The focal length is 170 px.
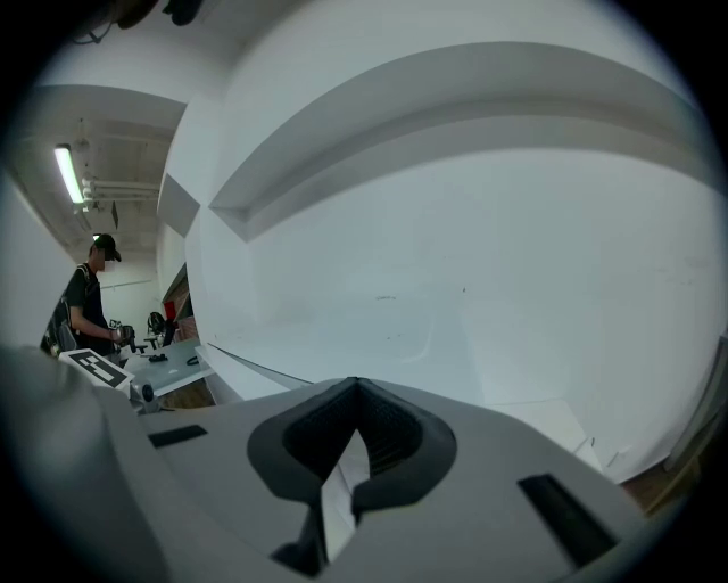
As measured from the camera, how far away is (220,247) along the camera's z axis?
544 mm

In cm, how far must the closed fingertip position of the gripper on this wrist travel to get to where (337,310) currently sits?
37.1

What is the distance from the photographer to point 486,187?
10.66 inches

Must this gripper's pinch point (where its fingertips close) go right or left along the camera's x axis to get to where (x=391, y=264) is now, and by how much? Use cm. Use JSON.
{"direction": "right", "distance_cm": 7.4}

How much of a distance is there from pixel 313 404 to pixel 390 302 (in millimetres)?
340

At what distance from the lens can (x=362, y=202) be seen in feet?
1.284

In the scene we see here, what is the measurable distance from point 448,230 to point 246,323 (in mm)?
757

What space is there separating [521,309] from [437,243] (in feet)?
0.735

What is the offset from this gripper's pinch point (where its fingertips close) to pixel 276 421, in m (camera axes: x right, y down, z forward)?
(-0.027, -0.001, -0.051)

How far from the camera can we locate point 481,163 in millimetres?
263

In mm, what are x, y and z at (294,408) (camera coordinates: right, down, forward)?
(-32, 54, 69)

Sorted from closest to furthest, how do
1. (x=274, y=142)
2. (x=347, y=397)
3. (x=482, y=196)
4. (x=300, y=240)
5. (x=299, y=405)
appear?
(x=299, y=405) → (x=347, y=397) → (x=482, y=196) → (x=274, y=142) → (x=300, y=240)

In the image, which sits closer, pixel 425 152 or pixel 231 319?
pixel 425 152

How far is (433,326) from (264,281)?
598 millimetres

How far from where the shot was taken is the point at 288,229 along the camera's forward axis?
0.512 metres

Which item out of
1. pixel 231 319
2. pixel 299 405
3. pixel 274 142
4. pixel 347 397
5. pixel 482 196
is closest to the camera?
pixel 299 405

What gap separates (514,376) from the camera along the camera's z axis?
0.290 metres

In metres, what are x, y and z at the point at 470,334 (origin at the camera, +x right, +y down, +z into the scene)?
(0.231, 0.088, 0.329)

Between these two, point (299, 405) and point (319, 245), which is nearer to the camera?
point (299, 405)

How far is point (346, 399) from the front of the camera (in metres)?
0.093

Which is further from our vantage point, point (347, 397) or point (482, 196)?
point (482, 196)

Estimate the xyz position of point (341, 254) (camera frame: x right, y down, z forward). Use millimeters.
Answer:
(-54, -101, 439)

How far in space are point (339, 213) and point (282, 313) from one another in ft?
1.291

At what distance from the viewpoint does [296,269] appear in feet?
1.700

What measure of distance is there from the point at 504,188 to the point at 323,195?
0.437 meters

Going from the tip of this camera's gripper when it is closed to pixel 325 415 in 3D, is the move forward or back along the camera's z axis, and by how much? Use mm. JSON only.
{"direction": "back", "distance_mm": 32}

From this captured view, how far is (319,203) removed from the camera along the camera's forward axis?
0.445m
